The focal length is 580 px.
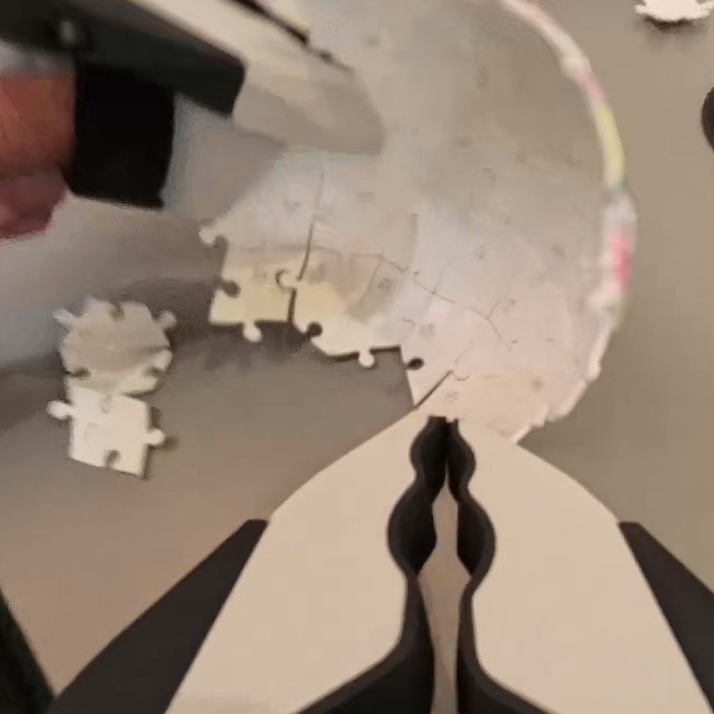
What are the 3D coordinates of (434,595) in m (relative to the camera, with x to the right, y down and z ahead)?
(0.025, 0.074, 0.166)

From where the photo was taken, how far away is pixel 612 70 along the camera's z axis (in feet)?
0.972

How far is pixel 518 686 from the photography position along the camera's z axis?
6.0 cm

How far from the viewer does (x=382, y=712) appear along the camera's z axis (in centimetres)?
6.2

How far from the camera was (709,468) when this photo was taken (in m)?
0.174

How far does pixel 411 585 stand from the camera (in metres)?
0.078

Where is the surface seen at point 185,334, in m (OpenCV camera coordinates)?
(-0.062, -0.004, 0.241)

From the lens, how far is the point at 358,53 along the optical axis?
0.609ft

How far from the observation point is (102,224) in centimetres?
28.4

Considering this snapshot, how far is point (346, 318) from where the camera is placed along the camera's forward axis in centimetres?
22.4

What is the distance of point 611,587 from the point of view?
7.3 centimetres
